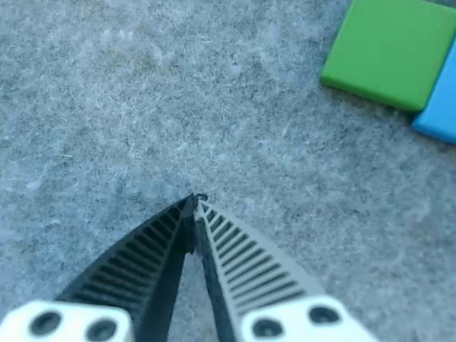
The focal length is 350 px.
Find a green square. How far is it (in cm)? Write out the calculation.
Position in the image: (393, 48)
Edges: (339, 29), (442, 64)
Apparent span = sqrt((442 - 339)^2 + (64 - 29)^2) = 109 px
Real span ≈ 3.5 cm
Distance = focal length * real span / apparent span = 350 * 3.5 / 109 = 11.2 cm
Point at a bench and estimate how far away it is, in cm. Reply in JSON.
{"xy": [111, 83], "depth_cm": 14.2}
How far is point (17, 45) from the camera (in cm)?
14.9
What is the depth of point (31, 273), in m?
0.140
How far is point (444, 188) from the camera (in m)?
0.122
